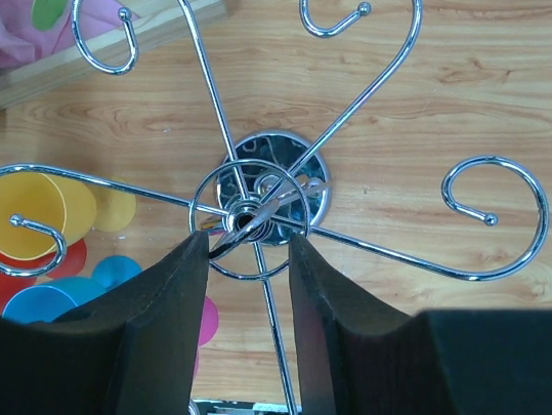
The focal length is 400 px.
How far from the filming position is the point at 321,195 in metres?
0.484

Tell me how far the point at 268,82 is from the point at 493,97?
0.903 ft

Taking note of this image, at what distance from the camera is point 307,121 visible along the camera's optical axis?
497mm

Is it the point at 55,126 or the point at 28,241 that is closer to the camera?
the point at 28,241

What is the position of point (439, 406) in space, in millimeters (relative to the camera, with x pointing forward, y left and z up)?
(32, -13, -16)

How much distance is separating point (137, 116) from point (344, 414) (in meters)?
0.505

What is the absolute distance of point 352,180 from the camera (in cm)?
50.1

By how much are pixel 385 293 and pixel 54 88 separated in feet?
1.654

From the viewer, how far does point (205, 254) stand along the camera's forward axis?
0.134m

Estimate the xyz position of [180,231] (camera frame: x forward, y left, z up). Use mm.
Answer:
(516, 124, -30)

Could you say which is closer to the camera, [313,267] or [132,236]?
[313,267]

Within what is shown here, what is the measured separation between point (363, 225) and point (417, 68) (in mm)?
205

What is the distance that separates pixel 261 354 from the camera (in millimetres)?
525

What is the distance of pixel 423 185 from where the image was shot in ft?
1.632

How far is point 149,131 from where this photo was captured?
507 mm

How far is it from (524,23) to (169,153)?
0.465 meters

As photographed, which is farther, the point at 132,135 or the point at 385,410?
the point at 132,135

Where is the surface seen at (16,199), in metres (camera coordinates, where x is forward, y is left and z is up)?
(0.389, 0.259, 0.008)

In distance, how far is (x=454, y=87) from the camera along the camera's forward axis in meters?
0.486

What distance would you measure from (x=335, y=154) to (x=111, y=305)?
440mm

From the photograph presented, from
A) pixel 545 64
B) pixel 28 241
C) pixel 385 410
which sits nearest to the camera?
pixel 385 410

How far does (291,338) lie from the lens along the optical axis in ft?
1.706

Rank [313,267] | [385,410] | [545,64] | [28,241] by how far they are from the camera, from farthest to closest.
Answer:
[545,64] → [28,241] → [313,267] → [385,410]
